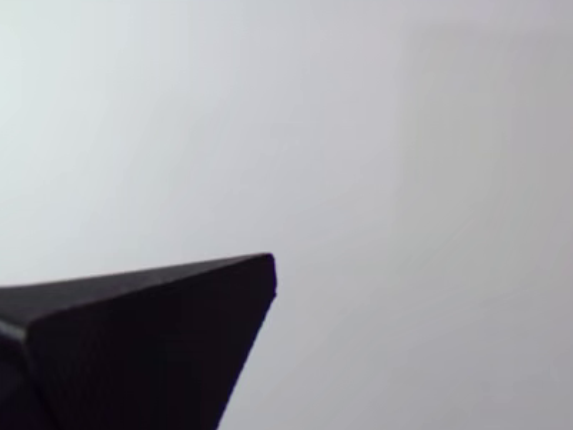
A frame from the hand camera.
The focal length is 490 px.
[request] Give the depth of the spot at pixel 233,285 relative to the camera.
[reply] 95 mm
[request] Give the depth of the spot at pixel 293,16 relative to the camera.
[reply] 690 mm
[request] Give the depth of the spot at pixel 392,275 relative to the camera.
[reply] 612 mm
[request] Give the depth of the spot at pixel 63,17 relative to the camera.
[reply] 819 mm
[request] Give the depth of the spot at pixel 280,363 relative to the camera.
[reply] 637 mm
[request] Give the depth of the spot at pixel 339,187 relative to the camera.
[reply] 641 mm
